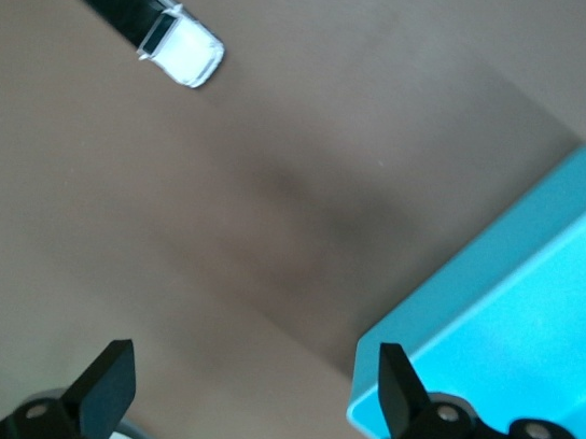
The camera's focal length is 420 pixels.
Question: Is the toy @ 150,19 sitting left or right of the fingertips?
Answer: left

Question: Is the bin @ 511,309 sitting left or right of the fingertips?
Answer: right

Question: For the gripper to line up with the toy @ 150,19, what vertical move in the gripper's frame is needed? No need to be exact.
Answer: up: 7 inches

